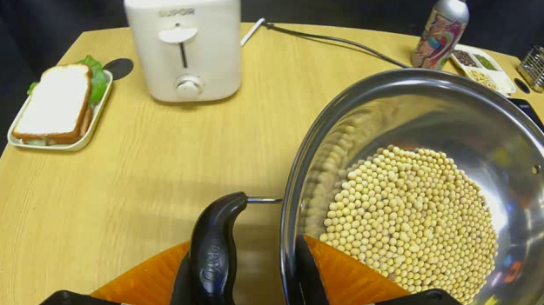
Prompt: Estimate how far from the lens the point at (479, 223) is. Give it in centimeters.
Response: 18.6 cm

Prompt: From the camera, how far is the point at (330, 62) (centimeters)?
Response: 41.5 cm

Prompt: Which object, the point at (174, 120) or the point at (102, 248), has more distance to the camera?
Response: the point at (174, 120)

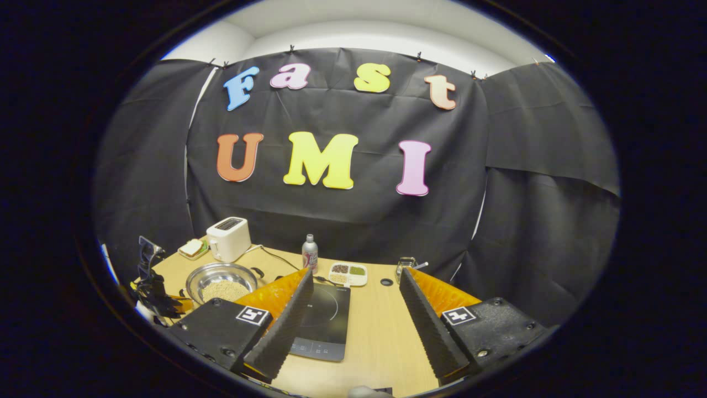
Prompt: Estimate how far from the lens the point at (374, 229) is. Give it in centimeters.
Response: 90.5 cm

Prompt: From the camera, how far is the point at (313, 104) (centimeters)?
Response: 83.3 cm

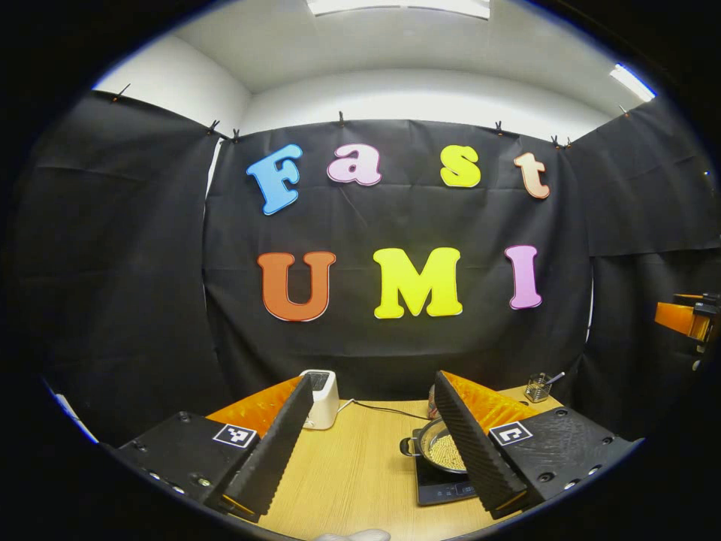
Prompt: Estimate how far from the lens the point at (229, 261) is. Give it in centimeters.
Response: 90.3 cm

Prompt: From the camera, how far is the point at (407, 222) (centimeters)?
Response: 93.2 cm

